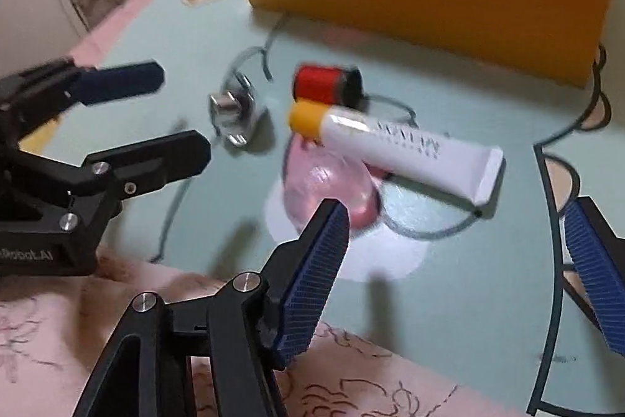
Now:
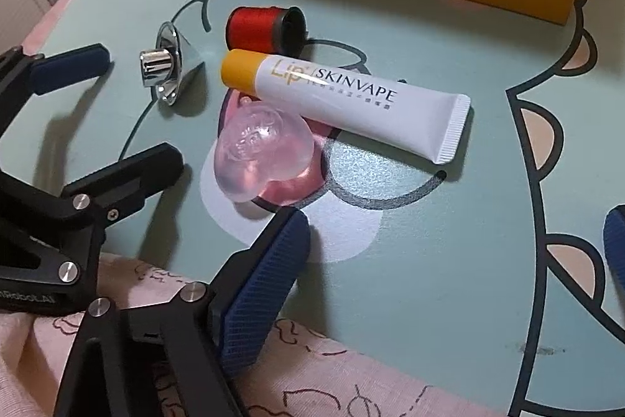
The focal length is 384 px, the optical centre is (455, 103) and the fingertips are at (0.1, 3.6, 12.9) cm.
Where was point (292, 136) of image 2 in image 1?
[353, 177]
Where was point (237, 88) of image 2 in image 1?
[302, 134]
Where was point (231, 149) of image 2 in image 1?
[298, 185]
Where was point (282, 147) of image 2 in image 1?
[343, 185]
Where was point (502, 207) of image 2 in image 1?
[527, 241]
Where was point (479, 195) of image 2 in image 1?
[508, 231]
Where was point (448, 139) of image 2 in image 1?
[484, 184]
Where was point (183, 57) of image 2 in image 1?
[254, 107]
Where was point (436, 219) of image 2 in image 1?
[472, 249]
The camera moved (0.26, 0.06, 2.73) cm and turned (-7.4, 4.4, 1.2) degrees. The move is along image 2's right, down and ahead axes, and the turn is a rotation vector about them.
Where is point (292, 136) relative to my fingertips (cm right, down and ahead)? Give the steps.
In image 1: (353, 177)
Lens distortion: too large to triangulate
Depth by eye ≈ 11.6 cm
Right of the camera ≈ -5.3 cm
Down from the camera ≈ 1.1 cm
Offset = (right, down, depth) − fingertips = (-5.3, 1.1, 11.6) − (0.1, 3.6, 12.9) = (-5.4, -2.5, -1.3) cm
Would closing now pinch that exact spot? no
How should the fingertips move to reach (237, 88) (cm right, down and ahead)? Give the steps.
In image 1: (302, 134)
Lens distortion: too large to triangulate
Depth by eye ≈ 13.0 cm
Right of the camera ≈ -8.4 cm
Down from the camera ≈ -0.6 cm
Offset = (right, down, depth) − fingertips = (-8.4, -0.6, 13.0) − (0.1, 3.6, 12.9) = (-8.5, -4.2, 0.1) cm
Would closing now pinch that exact spot? no
